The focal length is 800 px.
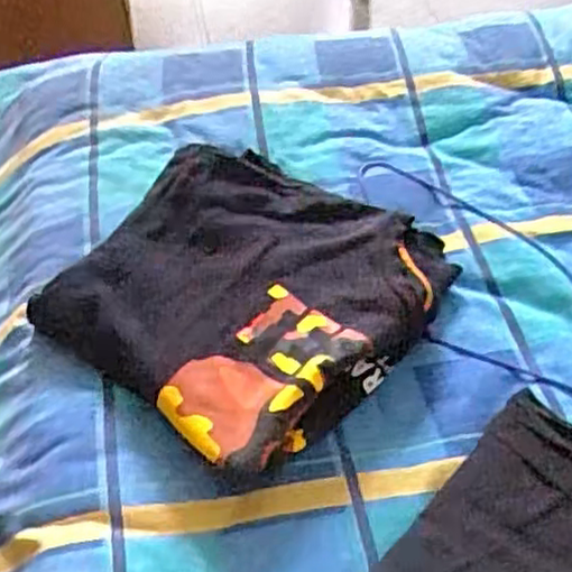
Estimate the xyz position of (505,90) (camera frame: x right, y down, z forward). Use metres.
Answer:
(0.276, -0.247, 1.000)

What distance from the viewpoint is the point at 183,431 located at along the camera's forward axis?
628mm

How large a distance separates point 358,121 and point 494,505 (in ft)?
1.654

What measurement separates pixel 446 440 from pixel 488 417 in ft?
0.134

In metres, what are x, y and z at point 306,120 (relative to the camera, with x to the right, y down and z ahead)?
(0.024, -0.189, 0.917)

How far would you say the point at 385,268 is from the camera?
2.368 feet

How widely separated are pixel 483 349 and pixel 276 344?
19.9cm

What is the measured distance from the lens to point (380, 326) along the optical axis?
0.691 meters

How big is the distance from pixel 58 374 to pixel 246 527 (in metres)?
0.216

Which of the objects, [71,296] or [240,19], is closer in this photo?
[71,296]

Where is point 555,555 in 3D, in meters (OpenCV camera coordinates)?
(0.191, 0.191, 0.560)

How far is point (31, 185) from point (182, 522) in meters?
0.449

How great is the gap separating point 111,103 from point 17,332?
0.319 meters

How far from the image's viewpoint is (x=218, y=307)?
0.704 meters

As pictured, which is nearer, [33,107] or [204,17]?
[33,107]

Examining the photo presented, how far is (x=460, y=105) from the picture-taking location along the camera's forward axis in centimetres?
97.4

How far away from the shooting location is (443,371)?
0.712 metres

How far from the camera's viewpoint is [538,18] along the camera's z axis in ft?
3.628

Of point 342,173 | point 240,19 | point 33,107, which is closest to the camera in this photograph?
point 342,173

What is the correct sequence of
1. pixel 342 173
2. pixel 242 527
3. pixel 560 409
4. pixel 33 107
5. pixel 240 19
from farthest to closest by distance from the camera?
pixel 240 19 → pixel 33 107 → pixel 342 173 → pixel 560 409 → pixel 242 527

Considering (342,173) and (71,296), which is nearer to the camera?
(71,296)

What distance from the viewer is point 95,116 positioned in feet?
3.006

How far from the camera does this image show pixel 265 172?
0.813 meters
